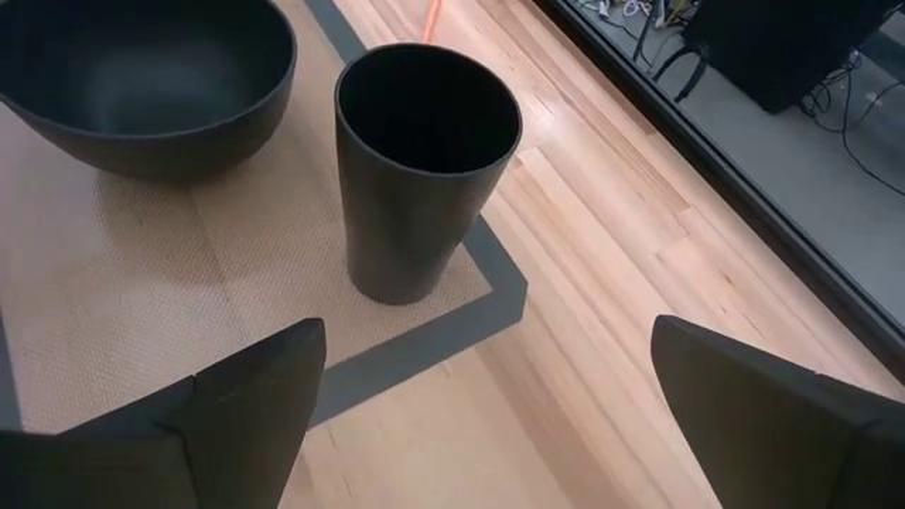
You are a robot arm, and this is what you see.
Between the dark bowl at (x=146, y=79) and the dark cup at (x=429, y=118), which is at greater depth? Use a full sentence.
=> Between the dark bowl at (x=146, y=79) and the dark cup at (x=429, y=118), the one lying at greater depth is the dark bowl.
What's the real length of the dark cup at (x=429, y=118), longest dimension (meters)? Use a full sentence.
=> In real life, the dark cup at (x=429, y=118) is about 0.120 meters long.
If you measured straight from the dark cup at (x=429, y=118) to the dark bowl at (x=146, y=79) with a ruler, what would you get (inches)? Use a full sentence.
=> The dark cup at (x=429, y=118) and the dark bowl at (x=146, y=79) are 8.1 inches apart.
